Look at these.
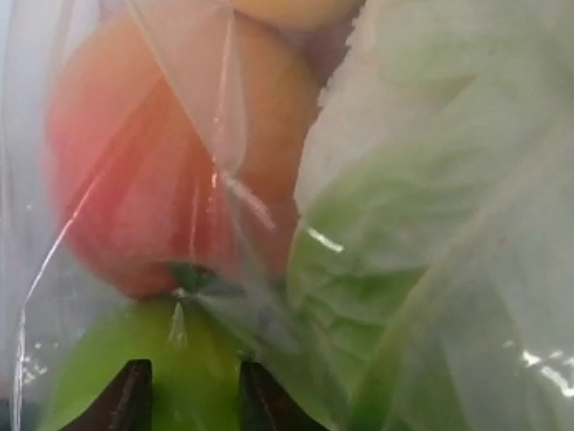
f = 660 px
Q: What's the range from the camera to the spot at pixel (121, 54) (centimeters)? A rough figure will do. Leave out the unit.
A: 17
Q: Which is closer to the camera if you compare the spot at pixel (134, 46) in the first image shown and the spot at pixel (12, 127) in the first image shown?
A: spot at pixel (134, 46) in the first image shown
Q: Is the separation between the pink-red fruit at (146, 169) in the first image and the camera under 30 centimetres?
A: yes
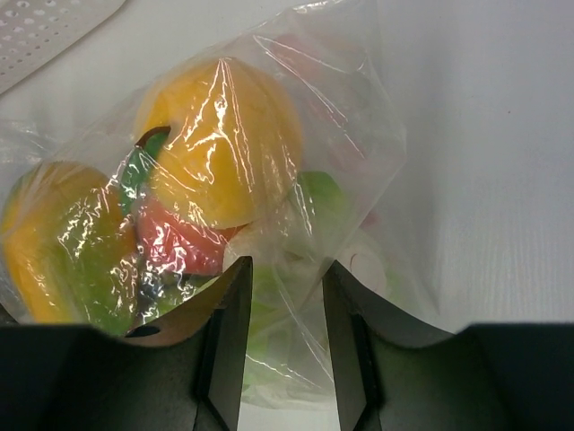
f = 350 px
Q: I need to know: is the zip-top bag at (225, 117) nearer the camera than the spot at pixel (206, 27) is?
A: yes
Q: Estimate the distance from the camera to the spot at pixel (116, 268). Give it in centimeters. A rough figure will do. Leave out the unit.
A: 19
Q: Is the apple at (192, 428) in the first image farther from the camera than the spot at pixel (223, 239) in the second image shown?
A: no
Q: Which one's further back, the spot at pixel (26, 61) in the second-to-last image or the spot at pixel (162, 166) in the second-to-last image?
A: spot at pixel (26, 61) in the second-to-last image
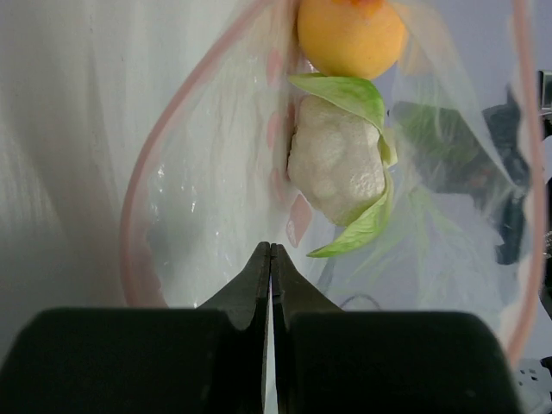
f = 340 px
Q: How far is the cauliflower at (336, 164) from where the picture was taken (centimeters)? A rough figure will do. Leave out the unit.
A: 25
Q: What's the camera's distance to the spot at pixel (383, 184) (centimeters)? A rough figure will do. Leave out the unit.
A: 25
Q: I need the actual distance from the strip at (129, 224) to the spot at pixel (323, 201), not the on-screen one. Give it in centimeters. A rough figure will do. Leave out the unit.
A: 18
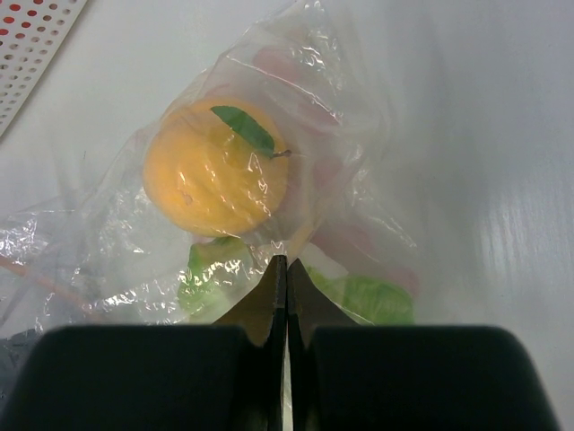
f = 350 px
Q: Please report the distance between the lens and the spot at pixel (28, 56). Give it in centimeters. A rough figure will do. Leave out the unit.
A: 29
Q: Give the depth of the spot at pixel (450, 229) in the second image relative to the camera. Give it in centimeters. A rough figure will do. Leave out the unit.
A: 22
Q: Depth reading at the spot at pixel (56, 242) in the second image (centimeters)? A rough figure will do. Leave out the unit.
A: 18
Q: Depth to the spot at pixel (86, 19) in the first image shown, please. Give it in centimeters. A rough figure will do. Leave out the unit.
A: 22
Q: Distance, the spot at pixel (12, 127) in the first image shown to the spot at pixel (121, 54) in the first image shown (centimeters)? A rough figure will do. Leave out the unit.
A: 9
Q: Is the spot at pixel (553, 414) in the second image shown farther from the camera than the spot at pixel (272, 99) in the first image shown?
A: no
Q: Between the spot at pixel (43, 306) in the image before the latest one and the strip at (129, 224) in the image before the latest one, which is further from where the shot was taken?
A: strip at (129, 224) in the image before the latest one
